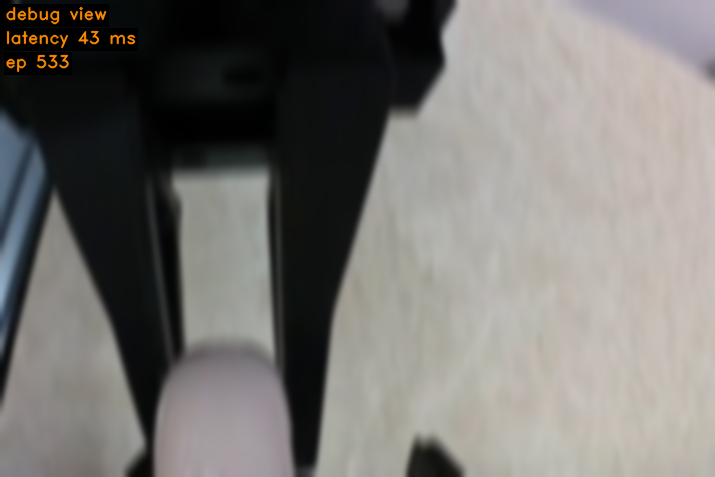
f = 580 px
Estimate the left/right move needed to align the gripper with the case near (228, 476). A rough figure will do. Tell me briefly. Roughly 0.01 m left for the case near (228, 476).
